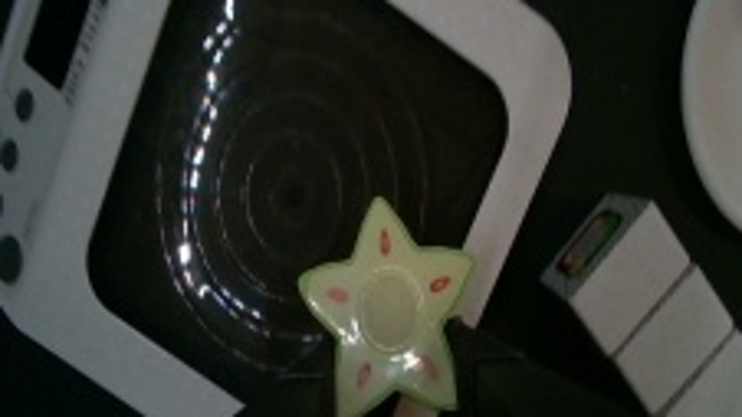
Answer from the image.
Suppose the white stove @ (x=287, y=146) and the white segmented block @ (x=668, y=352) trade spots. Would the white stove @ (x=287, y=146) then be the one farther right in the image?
yes
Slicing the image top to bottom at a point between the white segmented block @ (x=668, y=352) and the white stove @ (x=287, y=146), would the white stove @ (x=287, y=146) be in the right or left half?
left
